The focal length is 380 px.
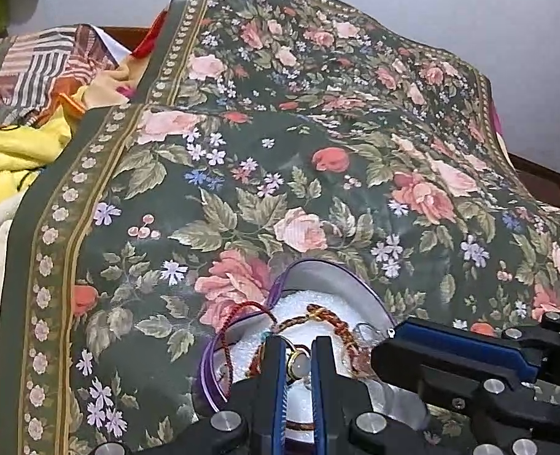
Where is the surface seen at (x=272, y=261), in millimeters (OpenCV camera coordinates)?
(-4, 20, 220)

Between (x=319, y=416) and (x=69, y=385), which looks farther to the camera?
(x=69, y=385)

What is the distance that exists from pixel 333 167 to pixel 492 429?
8.87 inches

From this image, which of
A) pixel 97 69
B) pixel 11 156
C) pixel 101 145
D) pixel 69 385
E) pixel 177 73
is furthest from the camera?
pixel 97 69

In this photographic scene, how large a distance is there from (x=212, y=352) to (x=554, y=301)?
29.8 cm

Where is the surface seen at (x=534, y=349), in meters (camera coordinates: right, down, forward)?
(0.093, 0.043, 0.110)

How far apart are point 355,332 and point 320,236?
84mm

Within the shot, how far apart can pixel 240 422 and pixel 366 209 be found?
203 mm

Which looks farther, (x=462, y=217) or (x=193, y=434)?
(x=462, y=217)

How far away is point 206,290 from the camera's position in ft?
0.625

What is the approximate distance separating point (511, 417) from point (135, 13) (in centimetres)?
162.9

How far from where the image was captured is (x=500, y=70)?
4.907 feet

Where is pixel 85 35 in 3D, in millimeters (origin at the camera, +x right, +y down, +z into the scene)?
(-480, -475, 751)

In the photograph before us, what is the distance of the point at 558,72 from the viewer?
1453mm

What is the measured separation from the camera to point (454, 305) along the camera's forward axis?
9.35 inches

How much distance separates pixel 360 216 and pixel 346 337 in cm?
10.3

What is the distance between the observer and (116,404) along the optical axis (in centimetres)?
15.0

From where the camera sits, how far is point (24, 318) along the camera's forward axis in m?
0.176

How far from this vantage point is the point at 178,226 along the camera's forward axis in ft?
0.711

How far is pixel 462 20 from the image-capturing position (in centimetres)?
132.6

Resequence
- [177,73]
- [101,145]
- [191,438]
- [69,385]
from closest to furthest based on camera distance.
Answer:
[191,438]
[69,385]
[101,145]
[177,73]

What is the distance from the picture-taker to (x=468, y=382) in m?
0.100

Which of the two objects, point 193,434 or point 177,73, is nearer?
point 193,434
